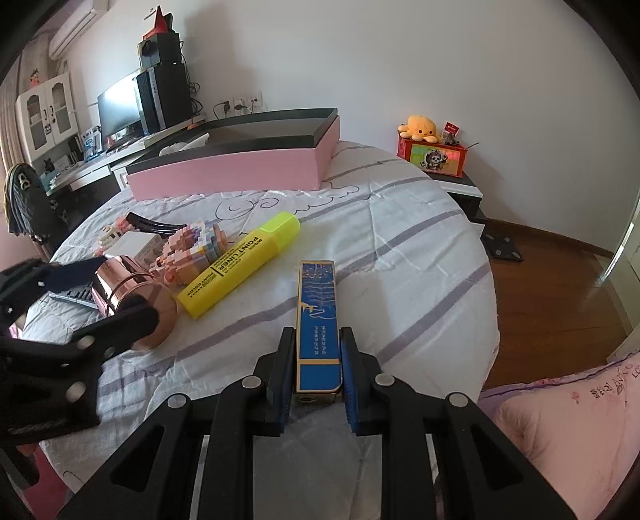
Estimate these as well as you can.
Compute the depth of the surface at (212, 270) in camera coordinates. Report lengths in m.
About 0.15 metres.
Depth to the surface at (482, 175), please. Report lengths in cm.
About 116 centimetres.
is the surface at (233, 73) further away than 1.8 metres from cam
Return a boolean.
False
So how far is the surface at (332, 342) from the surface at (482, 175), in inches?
About 62 inches.
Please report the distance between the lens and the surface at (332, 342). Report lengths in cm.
About 11 centimetres.
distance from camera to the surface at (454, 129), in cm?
About 99 centimetres.
